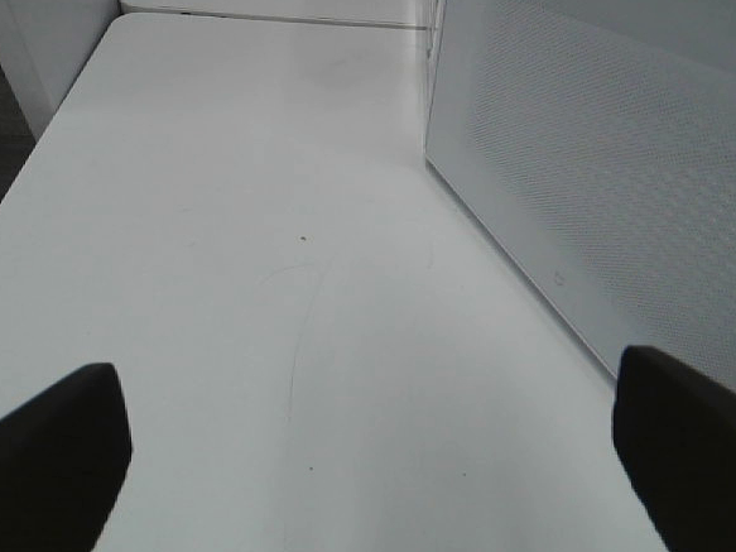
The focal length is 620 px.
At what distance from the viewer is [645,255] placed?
355 millimetres

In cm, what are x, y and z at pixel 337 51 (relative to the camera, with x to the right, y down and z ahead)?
(-3.3, -24.6, 67.6)

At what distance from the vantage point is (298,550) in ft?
1.147

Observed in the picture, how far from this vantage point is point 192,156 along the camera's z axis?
0.560m

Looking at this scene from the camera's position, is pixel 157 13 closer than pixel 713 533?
No

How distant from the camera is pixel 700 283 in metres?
0.327

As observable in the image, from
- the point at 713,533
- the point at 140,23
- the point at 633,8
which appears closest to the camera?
the point at 713,533

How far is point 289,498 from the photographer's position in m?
0.368

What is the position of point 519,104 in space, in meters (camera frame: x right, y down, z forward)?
(0.100, -0.113, 0.408)

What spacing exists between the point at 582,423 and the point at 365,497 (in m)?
0.147

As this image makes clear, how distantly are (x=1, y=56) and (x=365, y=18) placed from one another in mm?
377

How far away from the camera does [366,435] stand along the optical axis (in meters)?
0.393

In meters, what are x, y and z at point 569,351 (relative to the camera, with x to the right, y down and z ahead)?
(0.141, 0.053, 0.437)

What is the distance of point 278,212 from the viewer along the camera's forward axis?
517 millimetres

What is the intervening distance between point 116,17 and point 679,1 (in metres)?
0.647

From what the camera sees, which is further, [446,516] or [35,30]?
[35,30]

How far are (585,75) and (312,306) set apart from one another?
0.778ft

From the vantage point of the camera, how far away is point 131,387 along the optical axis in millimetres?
411

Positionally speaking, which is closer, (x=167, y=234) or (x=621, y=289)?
(x=621, y=289)

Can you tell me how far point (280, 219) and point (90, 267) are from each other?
148mm

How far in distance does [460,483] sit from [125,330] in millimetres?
248

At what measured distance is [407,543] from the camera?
35.3 centimetres

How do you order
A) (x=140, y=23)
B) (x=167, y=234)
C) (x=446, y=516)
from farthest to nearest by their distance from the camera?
(x=140, y=23) → (x=167, y=234) → (x=446, y=516)
